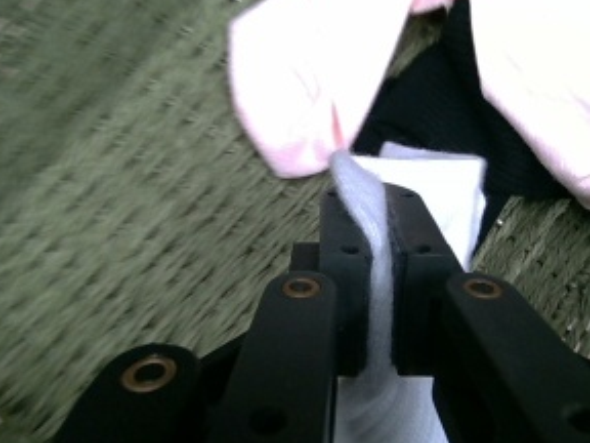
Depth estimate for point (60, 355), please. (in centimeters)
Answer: roughly 18.6 cm
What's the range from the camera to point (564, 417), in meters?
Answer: roughly 0.048 m
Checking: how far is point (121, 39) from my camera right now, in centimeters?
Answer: roughly 19.3 cm
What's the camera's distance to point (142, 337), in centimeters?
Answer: roughly 18.7 cm
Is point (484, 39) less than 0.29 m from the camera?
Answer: yes
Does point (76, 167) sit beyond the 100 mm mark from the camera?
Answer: yes
